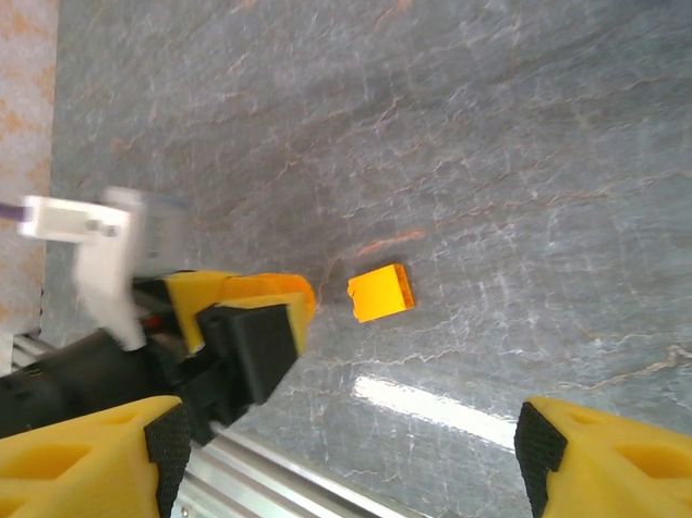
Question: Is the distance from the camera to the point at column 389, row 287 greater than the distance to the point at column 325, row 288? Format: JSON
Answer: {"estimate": false}

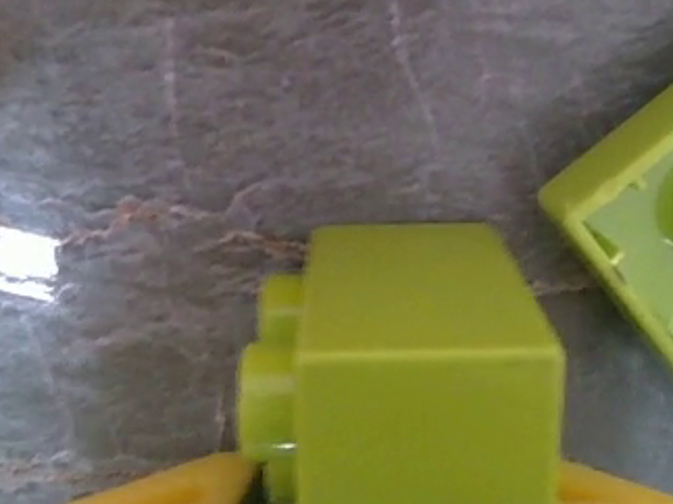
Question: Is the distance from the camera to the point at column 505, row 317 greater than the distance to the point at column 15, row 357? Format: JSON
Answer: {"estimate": false}

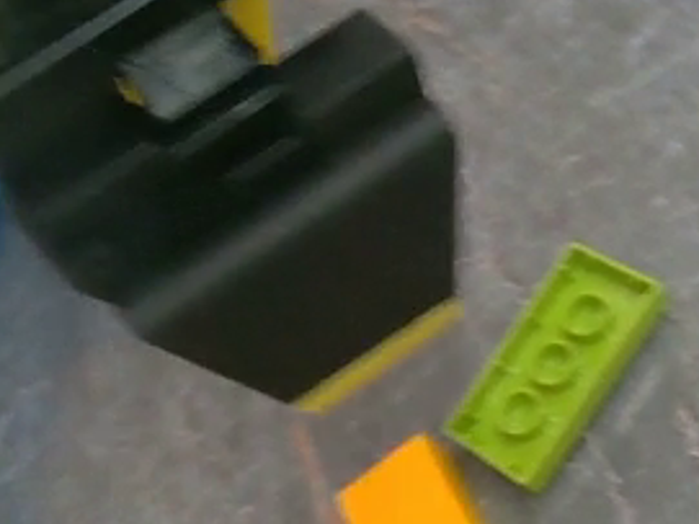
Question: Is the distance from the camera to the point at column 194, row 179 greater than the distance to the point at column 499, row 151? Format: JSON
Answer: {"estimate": false}

